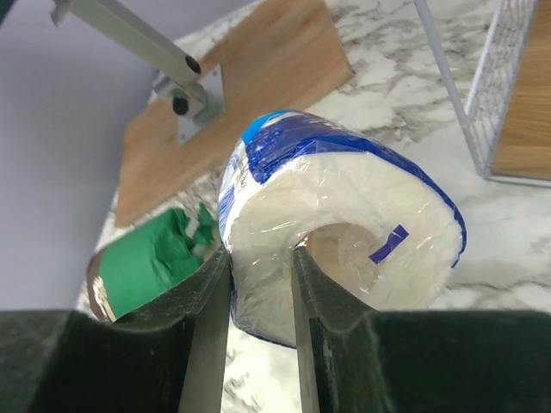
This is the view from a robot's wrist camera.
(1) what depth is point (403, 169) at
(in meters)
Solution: That's 0.140 m.
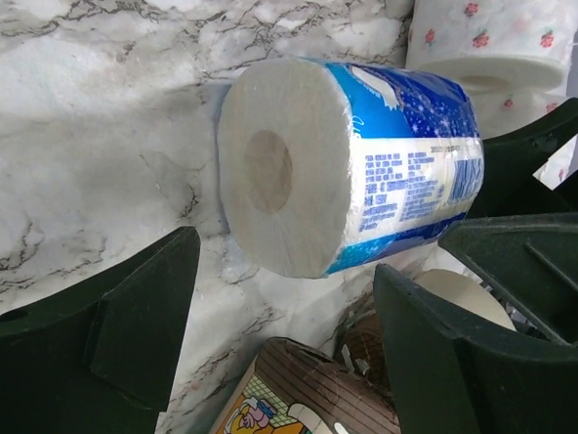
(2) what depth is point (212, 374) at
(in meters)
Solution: That's 0.246 m.
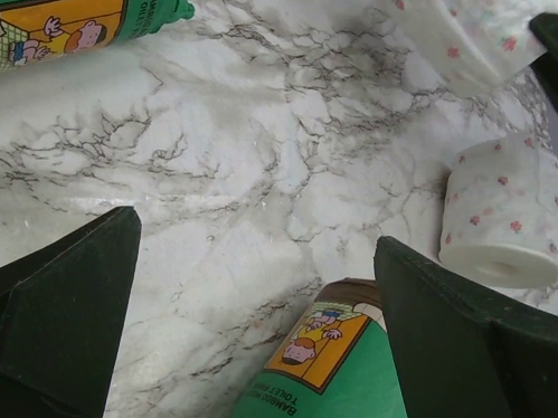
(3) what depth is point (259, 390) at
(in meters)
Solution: That's 0.247 m.
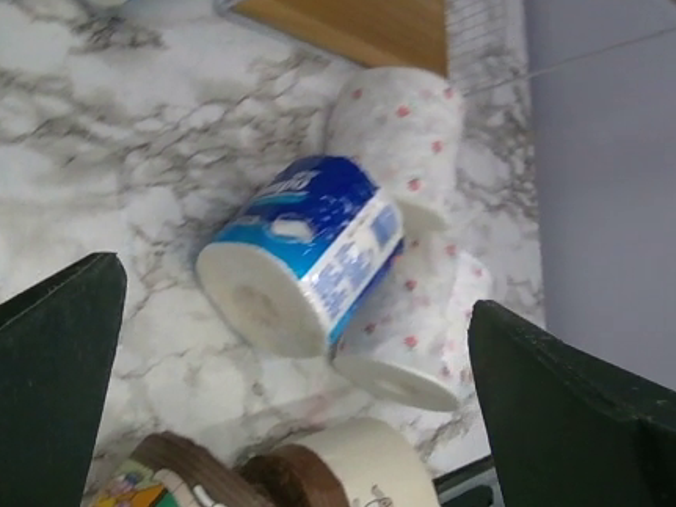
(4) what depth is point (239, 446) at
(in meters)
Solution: That's 0.458 m.
